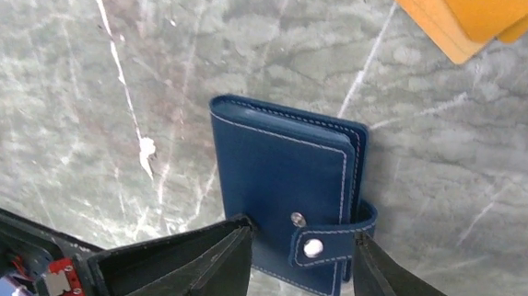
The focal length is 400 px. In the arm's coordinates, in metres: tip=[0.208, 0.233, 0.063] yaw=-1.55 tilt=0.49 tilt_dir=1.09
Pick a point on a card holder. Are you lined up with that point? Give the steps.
Card holder: pixel (289, 151)
Going straight down, the gripper lands at: (337, 183)
Gap right in the image ≈ -0.024 m
Gap up in the image ≈ 0.010 m
Image right, in the arm's axes = (cos(yaw), sin(yaw)) = (cos(-1.55), sin(-1.55)) = (0.021, -1.000)
Image up, in the arm's axes = (-sin(yaw), cos(yaw)) = (1.000, 0.021)
Move = gap right × image right + gap up × image up = -0.024 × (0.021, -1.000) + 0.010 × (1.000, 0.021) = (0.009, 0.024) m
Goal = tip + move = (0.208, 0.233) + (0.009, 0.024) = (0.217, 0.257) m
Distance to move = √(0.009² + 0.024²) = 0.026 m
Lined up (within 0.02 m)? 0.026 ≥ 0.02, so no
